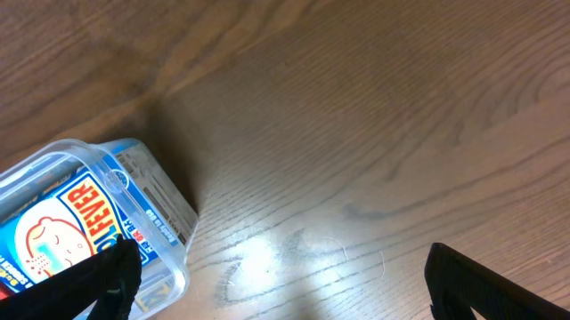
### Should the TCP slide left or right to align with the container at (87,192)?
Left.

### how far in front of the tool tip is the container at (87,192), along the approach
I'd say 12.2 cm.

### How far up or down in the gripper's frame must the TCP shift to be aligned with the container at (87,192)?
It's 4.7 cm down.

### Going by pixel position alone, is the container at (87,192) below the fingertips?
No.

